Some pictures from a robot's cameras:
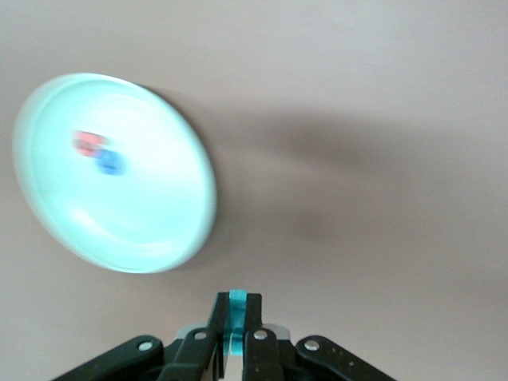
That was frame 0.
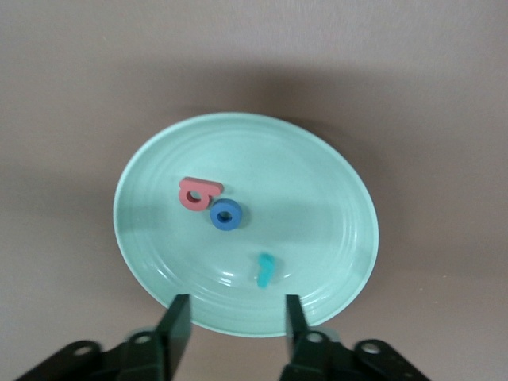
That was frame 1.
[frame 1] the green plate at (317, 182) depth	22.2 cm
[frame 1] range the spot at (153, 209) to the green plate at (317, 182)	12.9 cm
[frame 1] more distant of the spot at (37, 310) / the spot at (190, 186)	the spot at (37, 310)
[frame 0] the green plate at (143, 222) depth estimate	32.7 cm
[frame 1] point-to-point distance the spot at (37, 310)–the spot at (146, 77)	29.3 cm
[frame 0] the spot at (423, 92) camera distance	23.6 cm
